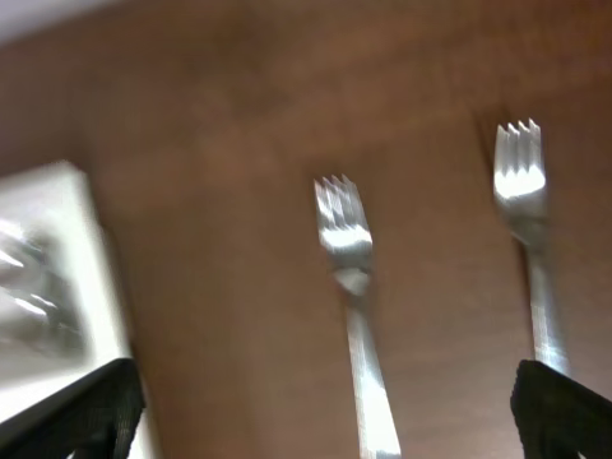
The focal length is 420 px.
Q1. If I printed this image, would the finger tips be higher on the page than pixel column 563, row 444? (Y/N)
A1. Y.

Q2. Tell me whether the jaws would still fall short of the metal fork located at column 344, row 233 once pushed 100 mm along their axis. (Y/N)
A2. Y.

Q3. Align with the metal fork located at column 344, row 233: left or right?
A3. right

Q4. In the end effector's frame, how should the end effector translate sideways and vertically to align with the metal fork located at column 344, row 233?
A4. 13 mm to the right, 42 mm down.

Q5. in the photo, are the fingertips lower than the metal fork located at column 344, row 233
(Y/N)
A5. Y.

